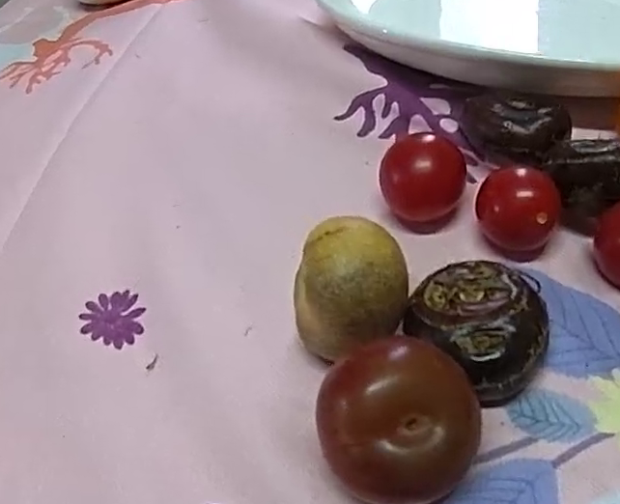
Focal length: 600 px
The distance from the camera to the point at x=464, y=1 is 13 inches.
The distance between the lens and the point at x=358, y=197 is 9 inches.
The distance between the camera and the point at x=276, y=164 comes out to 10 inches.
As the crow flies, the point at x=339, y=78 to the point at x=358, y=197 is 3 inches.
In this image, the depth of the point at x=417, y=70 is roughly 10 inches.
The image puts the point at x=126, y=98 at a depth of 12 inches.
